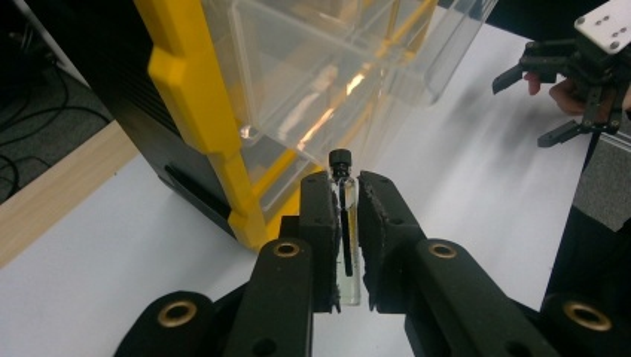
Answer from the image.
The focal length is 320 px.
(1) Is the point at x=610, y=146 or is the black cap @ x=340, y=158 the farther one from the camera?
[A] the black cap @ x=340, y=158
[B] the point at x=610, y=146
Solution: B
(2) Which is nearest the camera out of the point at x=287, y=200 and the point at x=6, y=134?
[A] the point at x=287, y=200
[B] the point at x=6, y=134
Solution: A
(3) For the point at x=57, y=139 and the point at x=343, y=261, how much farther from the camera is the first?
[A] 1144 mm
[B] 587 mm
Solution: A
